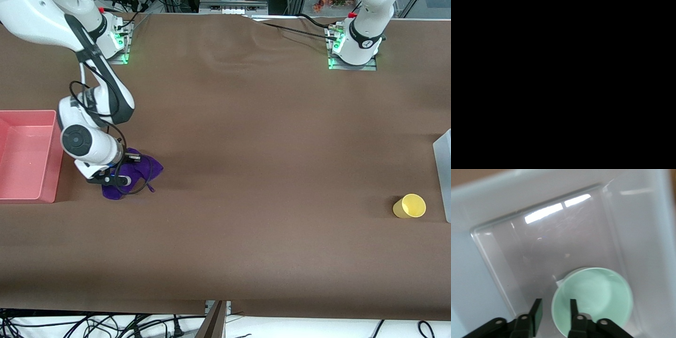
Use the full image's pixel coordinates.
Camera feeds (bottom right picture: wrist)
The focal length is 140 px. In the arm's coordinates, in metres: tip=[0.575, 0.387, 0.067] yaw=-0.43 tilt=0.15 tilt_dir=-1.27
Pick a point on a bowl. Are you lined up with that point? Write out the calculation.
Bowl: pixel (598, 295)
Going straight down, the gripper lands at: (554, 282)
Gap right in the image ≈ 0.080 m
Gap up in the image ≈ -0.031 m
Image right, in the arm's axes = (cos(yaw), sin(yaw)) = (cos(-0.43), sin(-0.43)) = (0.909, -0.417)
Image up, in the arm's axes = (-sin(yaw), cos(yaw)) = (0.417, 0.909)
Move = gap right × image right + gap up × image up = 0.080 × (0.909, -0.417) + (-0.031) × (0.417, 0.909) = (0.060, -0.062) m
New position = tip + move = (0.575, 0.387) + (0.060, -0.062) = (0.635, 0.325) m
Distance to move = √(0.060² + (-0.062)²) = 0.086 m
Lined up (within 0.02 m)? 0.086 ≥ 0.02, so no
